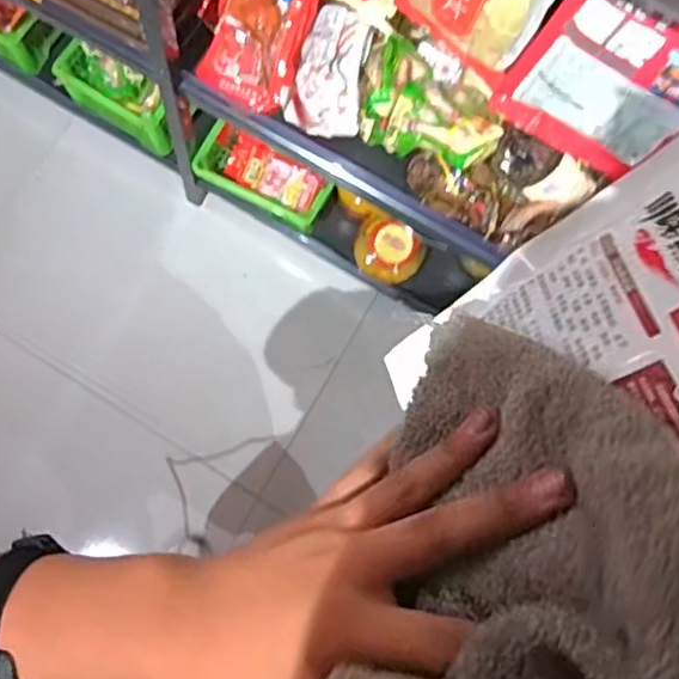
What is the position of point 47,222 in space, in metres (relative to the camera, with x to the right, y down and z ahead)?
(-0.674, -0.269, 1.518)

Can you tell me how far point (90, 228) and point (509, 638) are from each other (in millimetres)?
1502

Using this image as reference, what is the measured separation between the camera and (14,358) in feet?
4.985

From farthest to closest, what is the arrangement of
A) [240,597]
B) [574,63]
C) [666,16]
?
[574,63] > [666,16] > [240,597]

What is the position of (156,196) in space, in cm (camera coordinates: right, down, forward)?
(-42.6, -33.2, 154.6)

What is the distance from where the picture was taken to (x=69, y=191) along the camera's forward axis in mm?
1521

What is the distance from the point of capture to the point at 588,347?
0.924 ft

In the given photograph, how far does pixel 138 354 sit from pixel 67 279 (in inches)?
9.50

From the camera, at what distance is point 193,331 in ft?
5.102

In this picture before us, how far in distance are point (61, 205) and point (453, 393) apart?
56.42 inches

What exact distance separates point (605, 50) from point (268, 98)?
49.3cm

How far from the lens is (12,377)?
151.7 cm

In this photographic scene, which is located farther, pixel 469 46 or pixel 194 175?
pixel 194 175

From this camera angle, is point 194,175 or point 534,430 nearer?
point 534,430

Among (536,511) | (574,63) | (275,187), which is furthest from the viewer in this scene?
(275,187)

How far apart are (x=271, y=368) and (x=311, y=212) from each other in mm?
369

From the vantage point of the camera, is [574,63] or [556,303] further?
[574,63]

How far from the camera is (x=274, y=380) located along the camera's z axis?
1497 mm

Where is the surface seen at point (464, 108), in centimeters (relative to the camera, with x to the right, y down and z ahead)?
(16.8, -31.8, 94.7)

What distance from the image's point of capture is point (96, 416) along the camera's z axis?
1.532 m

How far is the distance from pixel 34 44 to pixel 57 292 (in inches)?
21.49

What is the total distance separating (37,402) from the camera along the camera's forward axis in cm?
152.7

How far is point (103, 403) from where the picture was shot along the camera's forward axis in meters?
1.540
